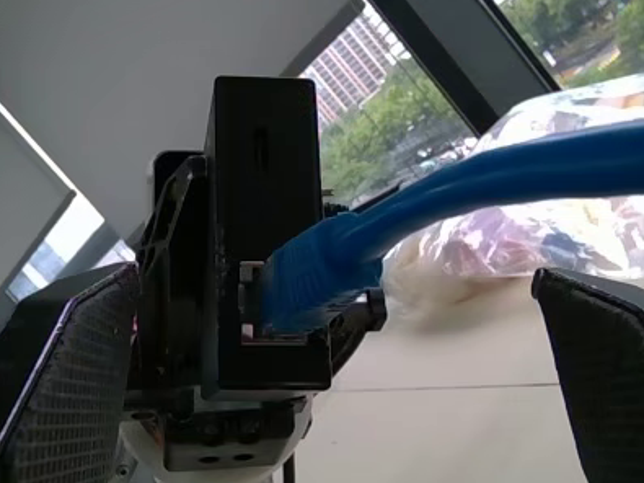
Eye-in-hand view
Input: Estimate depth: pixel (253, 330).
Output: 12.0 centimetres
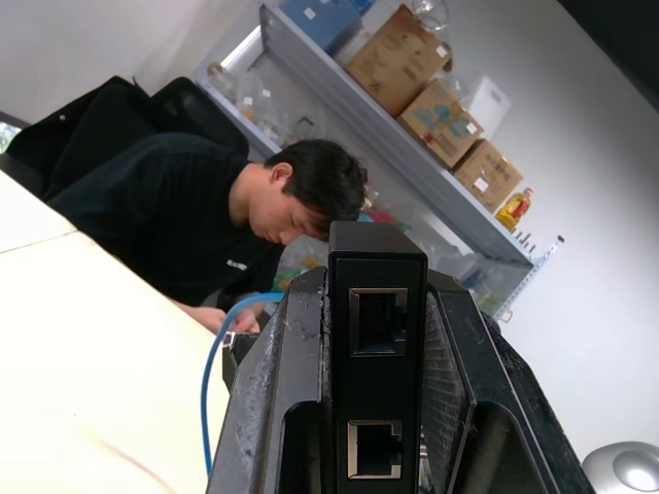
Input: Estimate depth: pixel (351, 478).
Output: 8.2 centimetres
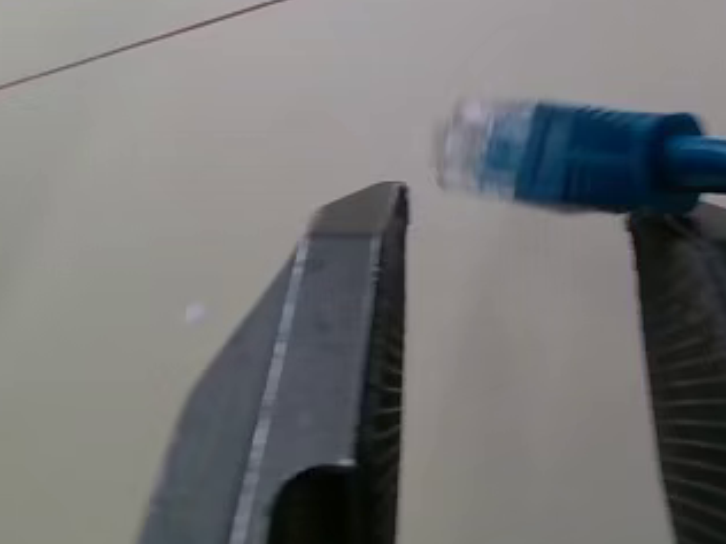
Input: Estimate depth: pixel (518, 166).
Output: 9.5 centimetres
